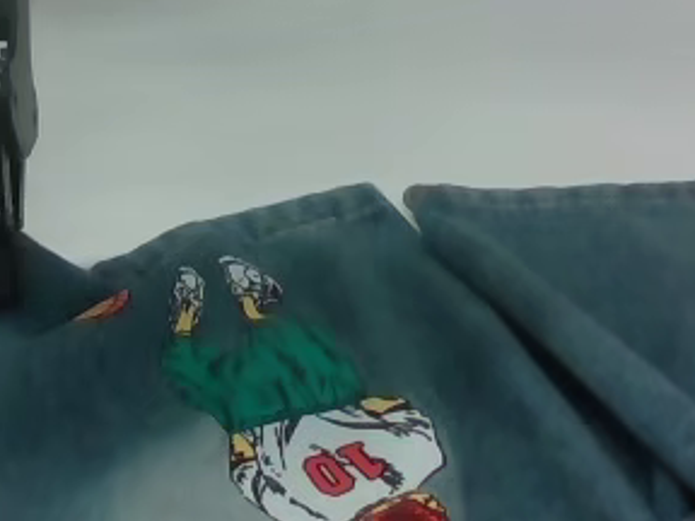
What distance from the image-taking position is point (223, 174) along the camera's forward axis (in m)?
0.608

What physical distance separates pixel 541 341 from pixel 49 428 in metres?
0.165

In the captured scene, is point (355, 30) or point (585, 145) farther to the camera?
point (355, 30)

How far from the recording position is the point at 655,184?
2.030 feet

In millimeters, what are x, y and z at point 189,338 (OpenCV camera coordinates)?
(-53, 27, 492)

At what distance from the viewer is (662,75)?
0.732m

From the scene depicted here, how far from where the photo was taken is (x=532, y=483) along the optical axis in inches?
16.90

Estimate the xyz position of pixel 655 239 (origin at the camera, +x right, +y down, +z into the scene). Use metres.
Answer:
(0.116, -0.008, 0.572)

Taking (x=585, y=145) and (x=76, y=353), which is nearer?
(x=76, y=353)

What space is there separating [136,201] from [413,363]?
6.10 inches

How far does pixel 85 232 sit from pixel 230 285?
68 millimetres

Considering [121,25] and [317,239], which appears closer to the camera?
[317,239]

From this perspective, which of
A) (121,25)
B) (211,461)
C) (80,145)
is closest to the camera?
(211,461)

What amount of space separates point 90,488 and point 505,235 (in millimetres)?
215

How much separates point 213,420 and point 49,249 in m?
0.125

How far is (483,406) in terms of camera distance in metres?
0.464

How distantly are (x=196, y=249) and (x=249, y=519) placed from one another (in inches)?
6.40

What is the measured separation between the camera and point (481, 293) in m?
0.526

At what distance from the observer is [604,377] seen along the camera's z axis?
18.26 inches

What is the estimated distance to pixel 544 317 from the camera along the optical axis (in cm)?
49.8

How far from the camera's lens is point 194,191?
1.943 ft

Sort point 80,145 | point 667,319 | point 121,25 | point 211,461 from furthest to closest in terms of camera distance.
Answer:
point 121,25 → point 80,145 → point 667,319 → point 211,461

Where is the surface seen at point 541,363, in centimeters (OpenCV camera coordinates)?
(6.3, 3.4, 48.9)
